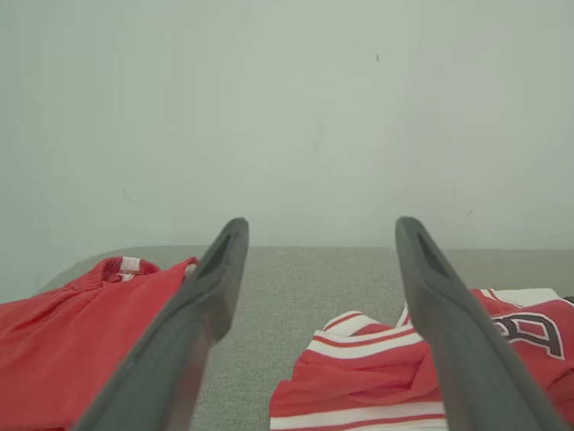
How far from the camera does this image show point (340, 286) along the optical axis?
0.388m

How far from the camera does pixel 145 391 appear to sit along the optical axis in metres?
0.062

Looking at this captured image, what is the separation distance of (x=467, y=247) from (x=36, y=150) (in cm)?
76.0

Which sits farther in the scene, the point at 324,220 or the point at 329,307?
the point at 324,220

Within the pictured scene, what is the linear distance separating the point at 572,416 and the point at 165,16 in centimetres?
64.2

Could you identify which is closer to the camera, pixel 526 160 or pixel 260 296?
pixel 260 296

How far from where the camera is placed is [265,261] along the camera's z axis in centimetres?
45.1

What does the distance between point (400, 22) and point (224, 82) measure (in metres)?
0.279

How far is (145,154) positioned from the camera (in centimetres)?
61.9

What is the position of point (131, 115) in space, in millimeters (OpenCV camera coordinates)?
(-243, -158, 600)

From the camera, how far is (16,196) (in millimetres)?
659

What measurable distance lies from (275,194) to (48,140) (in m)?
0.379

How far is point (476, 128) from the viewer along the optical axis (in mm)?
568

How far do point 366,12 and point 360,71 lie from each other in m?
0.081

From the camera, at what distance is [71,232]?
675 millimetres

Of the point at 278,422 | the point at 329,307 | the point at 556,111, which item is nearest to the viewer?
the point at 278,422

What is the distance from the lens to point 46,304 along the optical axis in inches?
12.47

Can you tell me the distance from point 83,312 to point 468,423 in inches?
12.54

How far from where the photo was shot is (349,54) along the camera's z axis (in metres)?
0.546

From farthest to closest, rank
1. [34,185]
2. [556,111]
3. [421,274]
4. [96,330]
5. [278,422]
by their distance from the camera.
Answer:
[34,185], [556,111], [96,330], [278,422], [421,274]

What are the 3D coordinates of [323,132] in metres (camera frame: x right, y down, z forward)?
(0.061, -0.134, 0.588)

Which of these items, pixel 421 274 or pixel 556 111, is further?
pixel 556 111

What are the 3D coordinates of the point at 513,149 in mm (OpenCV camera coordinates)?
(379, -111, 574)
